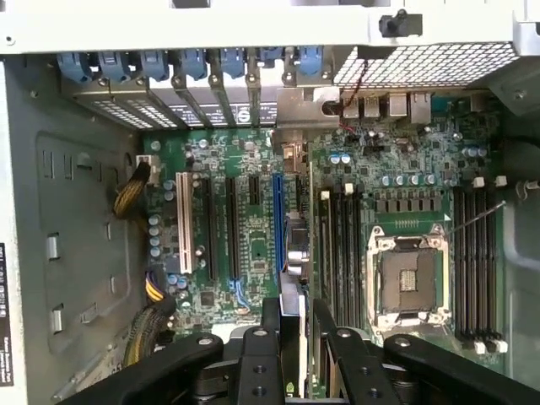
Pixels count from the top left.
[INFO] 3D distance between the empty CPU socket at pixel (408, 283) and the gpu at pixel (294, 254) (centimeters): 20.0
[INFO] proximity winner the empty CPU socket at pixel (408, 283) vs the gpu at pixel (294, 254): gpu
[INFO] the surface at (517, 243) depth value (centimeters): 29.0
